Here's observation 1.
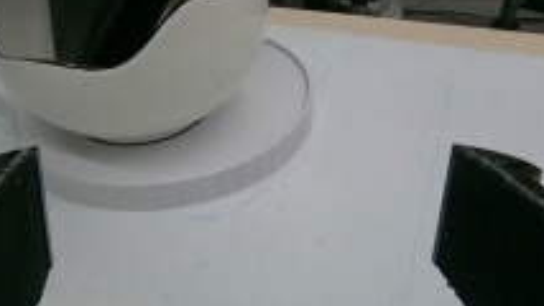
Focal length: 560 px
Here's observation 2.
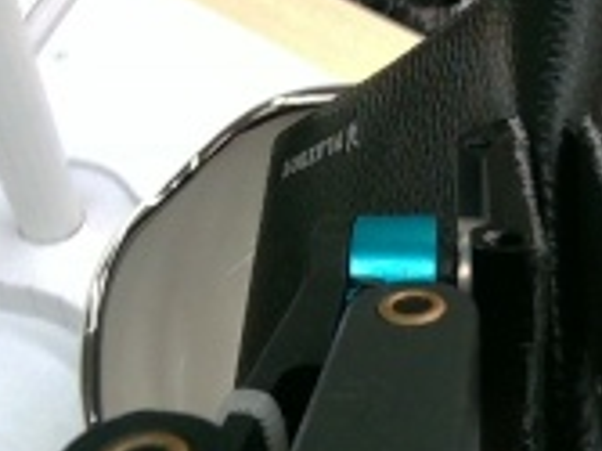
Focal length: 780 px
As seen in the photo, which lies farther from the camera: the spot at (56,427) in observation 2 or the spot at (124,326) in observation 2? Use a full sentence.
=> Seen from the camera, of the spot at (56,427) in observation 2 and the spot at (124,326) in observation 2 the further one is the spot at (56,427) in observation 2.
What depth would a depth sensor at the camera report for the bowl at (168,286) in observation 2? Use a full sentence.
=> The depth at the bowl at (168,286) in observation 2 is 195 millimetres.
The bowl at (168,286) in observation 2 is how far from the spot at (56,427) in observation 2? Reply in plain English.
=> Straight-line distance, the spot at (56,427) in observation 2 to the bowl at (168,286) in observation 2: 81 millimetres.
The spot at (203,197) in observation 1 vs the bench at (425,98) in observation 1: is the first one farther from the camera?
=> No
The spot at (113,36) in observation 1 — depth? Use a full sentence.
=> The distance from the camera to the spot at (113,36) in observation 1 comes out to 219 millimetres.
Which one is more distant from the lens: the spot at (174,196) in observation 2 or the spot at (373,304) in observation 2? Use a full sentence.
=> Looking at the spot at (174,196) in observation 2 and the spot at (373,304) in observation 2, the one further back is the spot at (174,196) in observation 2.
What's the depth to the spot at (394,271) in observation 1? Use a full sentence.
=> Measured from the camera, the spot at (394,271) in observation 1 is 217 millimetres away.
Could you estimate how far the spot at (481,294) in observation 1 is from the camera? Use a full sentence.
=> The camera sees the spot at (481,294) in observation 1 at a depth of 103 millimetres.
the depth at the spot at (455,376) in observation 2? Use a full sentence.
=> The estimated depth of the spot at (455,376) in observation 2 from the camera is 65 millimetres.
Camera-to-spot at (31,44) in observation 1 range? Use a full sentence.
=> In camera coordinates, the spot at (31,44) in observation 1 has a depth of 271 millimetres.
